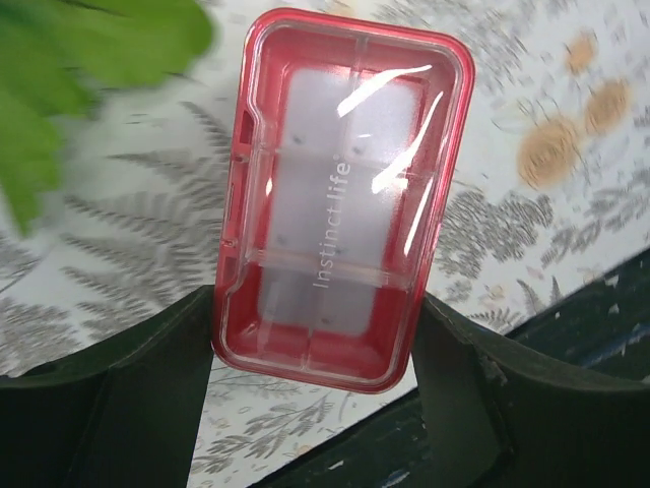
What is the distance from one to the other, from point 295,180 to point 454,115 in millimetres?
51

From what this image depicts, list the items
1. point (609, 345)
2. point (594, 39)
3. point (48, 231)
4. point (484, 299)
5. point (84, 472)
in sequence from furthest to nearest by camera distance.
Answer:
point (609, 345) → point (484, 299) → point (594, 39) → point (48, 231) → point (84, 472)

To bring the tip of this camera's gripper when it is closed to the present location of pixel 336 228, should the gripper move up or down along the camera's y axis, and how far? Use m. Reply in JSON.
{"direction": "up", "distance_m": 0.024}

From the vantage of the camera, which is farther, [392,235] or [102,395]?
[392,235]

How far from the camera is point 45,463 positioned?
5.9 cm

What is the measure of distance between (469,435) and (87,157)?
0.187m

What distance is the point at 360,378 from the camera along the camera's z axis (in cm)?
13.2

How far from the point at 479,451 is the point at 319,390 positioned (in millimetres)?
193

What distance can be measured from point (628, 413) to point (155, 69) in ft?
0.593

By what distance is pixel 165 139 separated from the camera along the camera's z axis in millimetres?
186

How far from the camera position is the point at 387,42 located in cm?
11.2

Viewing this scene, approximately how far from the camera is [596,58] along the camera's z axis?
0.708 feet

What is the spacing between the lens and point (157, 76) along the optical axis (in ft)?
0.536

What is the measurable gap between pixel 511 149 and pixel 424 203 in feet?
0.441

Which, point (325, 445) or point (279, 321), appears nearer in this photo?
point (279, 321)

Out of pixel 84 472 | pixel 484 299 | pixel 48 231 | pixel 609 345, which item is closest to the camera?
pixel 84 472

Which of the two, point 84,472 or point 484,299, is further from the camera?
point 484,299

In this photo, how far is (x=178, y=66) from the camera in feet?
0.548

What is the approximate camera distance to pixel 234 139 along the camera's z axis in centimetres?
11.9

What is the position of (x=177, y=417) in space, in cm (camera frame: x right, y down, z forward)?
(-3.7, 4.5, 10.4)

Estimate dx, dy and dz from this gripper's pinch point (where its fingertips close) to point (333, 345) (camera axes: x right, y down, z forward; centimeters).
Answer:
(0.7, 1.5, -1.3)

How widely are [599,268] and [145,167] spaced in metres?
0.298

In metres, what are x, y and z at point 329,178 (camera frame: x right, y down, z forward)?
(0.004, -0.022, 0.124)

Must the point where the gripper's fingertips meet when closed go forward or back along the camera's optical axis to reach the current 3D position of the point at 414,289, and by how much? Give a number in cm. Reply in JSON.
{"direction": "back", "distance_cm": 2.0}

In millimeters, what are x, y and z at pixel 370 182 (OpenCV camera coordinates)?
(17, -20, 125)

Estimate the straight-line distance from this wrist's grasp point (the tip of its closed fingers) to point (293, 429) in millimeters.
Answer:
163

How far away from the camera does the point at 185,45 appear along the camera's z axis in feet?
0.547
